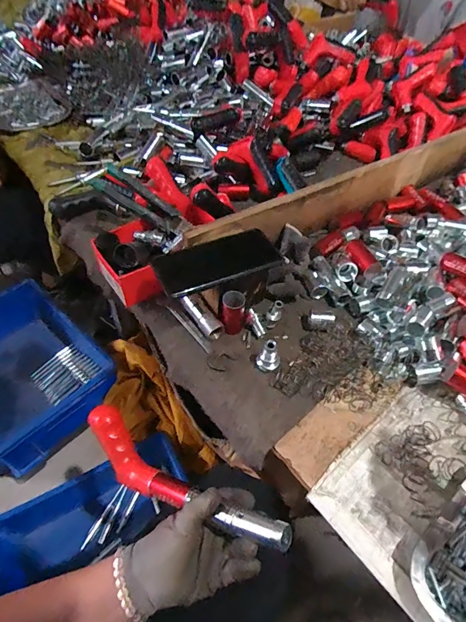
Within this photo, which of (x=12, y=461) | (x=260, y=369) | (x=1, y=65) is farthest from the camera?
(x=1, y=65)

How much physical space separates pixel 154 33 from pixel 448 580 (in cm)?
130.0

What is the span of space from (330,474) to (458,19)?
5.841 feet

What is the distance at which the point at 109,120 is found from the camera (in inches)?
34.34

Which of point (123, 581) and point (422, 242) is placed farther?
point (422, 242)

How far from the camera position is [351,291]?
565 millimetres

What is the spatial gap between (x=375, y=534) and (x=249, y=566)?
5.11 inches

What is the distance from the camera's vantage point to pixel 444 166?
0.79m

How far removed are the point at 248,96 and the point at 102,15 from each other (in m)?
0.66

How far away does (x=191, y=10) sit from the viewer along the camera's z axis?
102.3 cm

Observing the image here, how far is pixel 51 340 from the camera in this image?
3.262 feet

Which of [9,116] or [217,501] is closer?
[217,501]

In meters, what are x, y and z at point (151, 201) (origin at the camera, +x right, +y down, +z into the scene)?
(-0.136, -0.182, 0.613)

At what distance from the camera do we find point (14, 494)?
0.91m

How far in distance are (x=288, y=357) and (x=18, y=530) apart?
2.334 ft

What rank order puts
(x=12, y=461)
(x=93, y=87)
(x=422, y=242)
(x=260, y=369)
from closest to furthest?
(x=260, y=369), (x=422, y=242), (x=12, y=461), (x=93, y=87)

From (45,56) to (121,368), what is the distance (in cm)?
98.4

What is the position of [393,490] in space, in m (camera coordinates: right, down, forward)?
(0.173, 0.194, 0.398)

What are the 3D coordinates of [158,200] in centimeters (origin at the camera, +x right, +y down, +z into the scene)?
(-12.0, -17.8, 59.1)

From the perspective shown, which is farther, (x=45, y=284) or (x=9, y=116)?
(x=45, y=284)

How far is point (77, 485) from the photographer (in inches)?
31.83

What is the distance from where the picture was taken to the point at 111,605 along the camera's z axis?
0.37 m

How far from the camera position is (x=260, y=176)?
717mm
